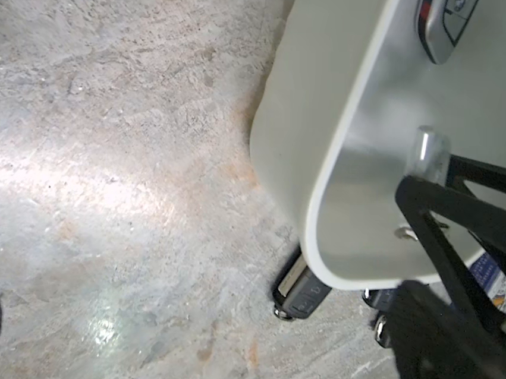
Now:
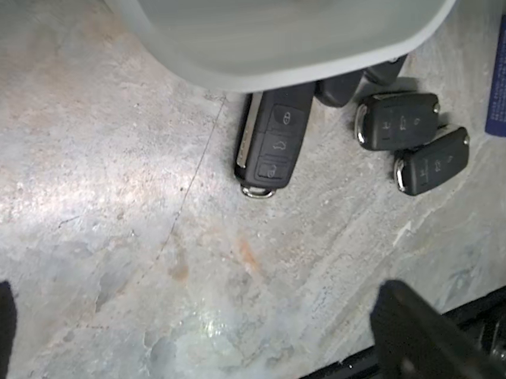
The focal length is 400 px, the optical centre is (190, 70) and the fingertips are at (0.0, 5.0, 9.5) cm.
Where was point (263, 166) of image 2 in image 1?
[299, 300]
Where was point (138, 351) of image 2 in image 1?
out of view
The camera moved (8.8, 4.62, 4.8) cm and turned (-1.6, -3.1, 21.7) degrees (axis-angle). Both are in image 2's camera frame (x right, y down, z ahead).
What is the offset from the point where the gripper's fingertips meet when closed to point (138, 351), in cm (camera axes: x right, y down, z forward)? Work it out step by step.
Match in image 1: out of view, so can't triangulate
Depth by eye ~ 20.3 cm
Right of the camera ~ -2.6 cm
Down from the camera ~ 13.4 cm
Offset = (right, down, depth) - fingertips = (-2.6, 13.4, 20.3) - (0.0, 5.0, 9.5) = (-2.6, 8.4, 10.8) cm
Between the fingers? no
